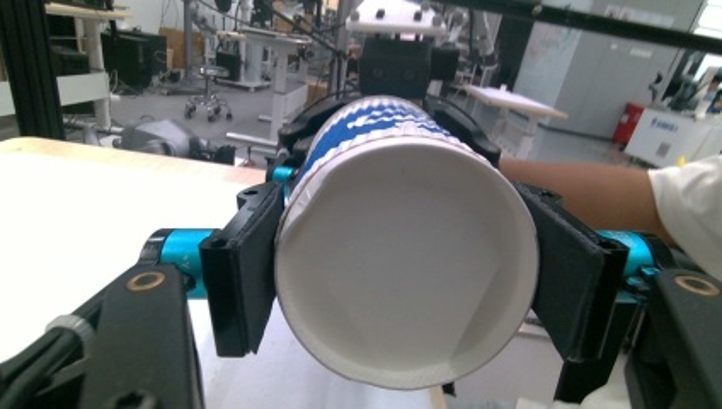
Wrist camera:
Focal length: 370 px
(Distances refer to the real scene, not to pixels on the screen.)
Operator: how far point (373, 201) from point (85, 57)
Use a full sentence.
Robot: Between point (373, 201) and point (85, 57), the distance is 3019 millimetres.
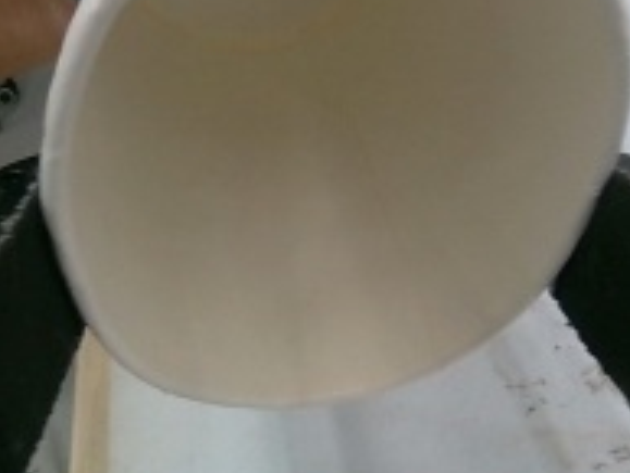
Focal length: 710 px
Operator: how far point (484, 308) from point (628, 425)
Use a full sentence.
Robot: Between point (484, 308) and point (628, 425), the distance is 154 millimetres.
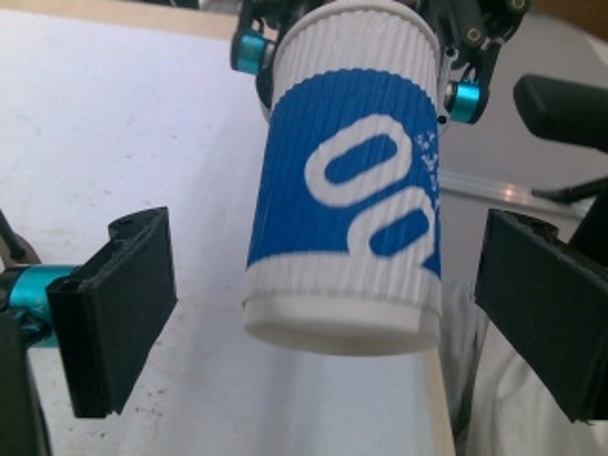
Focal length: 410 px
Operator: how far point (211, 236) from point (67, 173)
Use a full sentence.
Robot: Between point (211, 236) and point (67, 173), the distance is 127 millimetres.
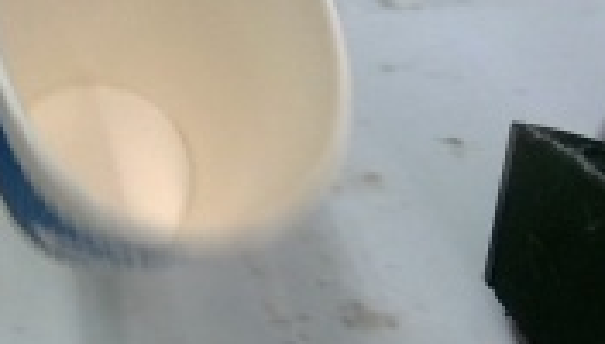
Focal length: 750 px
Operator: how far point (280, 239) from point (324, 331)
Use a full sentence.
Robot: Between point (280, 239) and point (324, 331), the distance is 48 millimetres.
